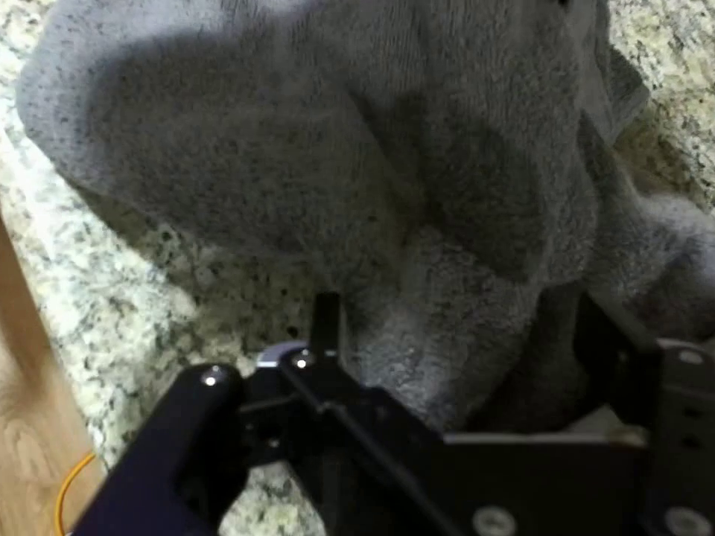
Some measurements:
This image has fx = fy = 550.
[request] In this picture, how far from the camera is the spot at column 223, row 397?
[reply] 10.6 cm
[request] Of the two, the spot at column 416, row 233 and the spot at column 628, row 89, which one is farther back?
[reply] The spot at column 628, row 89
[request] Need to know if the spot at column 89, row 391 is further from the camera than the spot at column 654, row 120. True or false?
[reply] False
